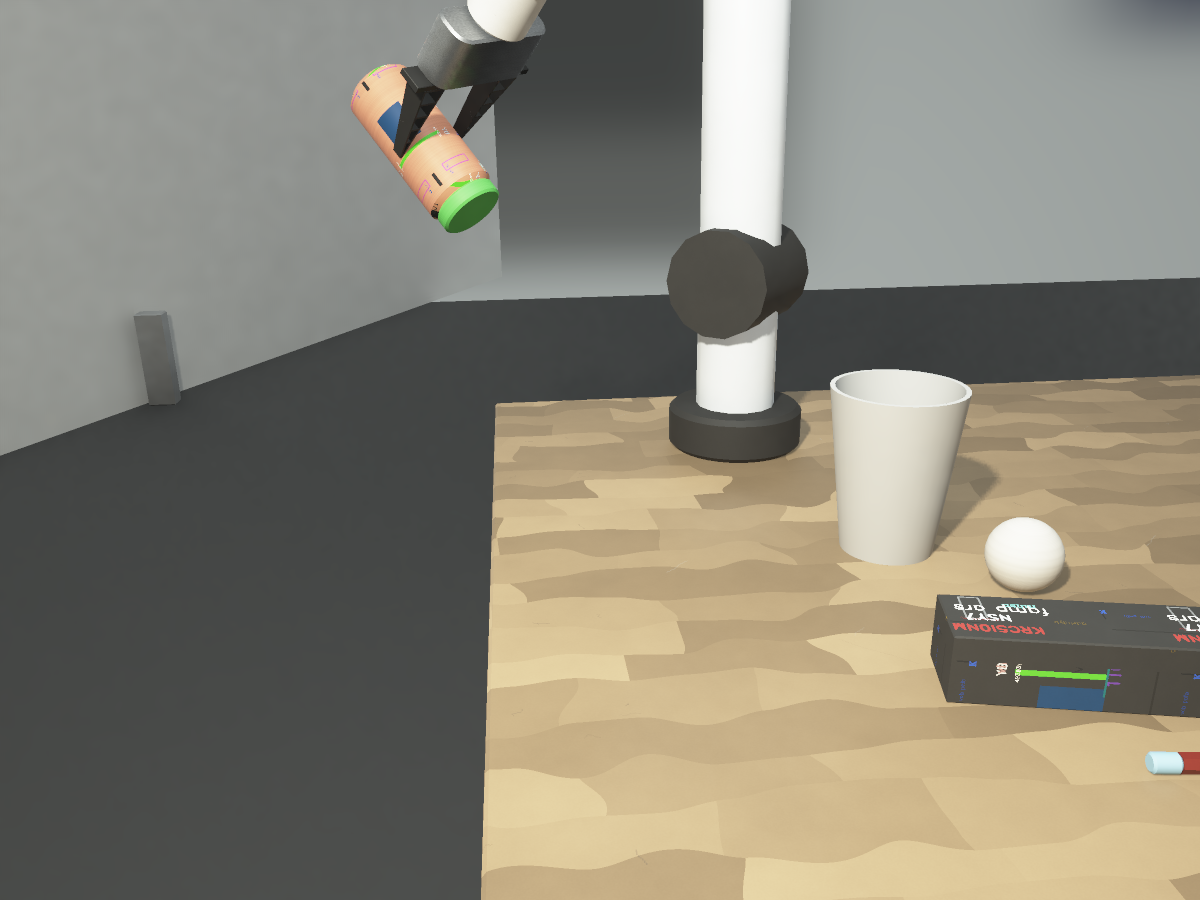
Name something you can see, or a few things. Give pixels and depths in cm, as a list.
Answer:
- cup (894, 460): 56.8 cm

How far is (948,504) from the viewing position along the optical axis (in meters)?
0.687

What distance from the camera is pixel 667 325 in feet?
13.954

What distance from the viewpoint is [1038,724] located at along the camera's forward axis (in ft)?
1.465

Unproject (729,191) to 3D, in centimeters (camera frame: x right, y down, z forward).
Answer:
(9.6, -19.1, 72.2)

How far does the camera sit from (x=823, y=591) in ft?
1.868

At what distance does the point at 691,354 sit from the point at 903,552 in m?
3.205

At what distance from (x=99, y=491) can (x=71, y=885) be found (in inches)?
58.33

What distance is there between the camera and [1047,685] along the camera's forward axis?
1.486 feet

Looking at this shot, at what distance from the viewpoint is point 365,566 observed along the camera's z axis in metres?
2.085

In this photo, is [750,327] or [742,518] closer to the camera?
[742,518]

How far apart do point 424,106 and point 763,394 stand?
0.374 meters

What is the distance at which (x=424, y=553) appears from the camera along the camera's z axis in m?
2.141

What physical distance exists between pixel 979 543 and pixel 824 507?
0.347 ft

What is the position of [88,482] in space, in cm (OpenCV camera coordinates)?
(-134.8, 8.6, 257.5)

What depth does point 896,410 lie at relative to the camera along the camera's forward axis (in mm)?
555

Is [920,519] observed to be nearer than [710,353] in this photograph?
Yes

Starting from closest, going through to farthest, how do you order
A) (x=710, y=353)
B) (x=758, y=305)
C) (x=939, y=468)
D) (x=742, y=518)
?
(x=939, y=468)
(x=742, y=518)
(x=758, y=305)
(x=710, y=353)
